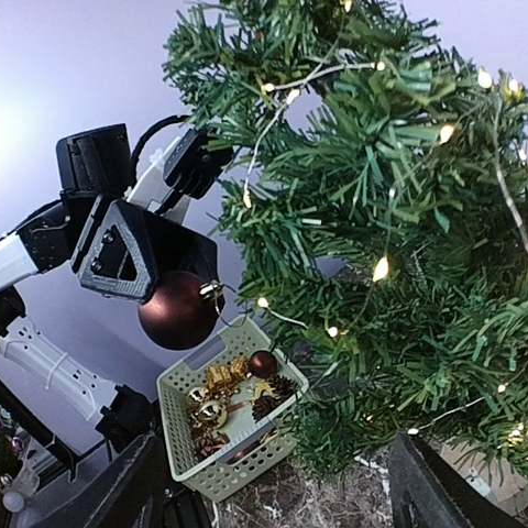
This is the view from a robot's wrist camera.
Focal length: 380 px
Query: To keep away from the basket located at (x=257, y=446), should the gripper head left or head right?
(A) left
(B) right
Result: B
Query: Can you tell me whether the pinecone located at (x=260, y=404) is within 0.3 metres of the gripper's fingertips in a straight line?
(A) No
(B) Yes
Result: A
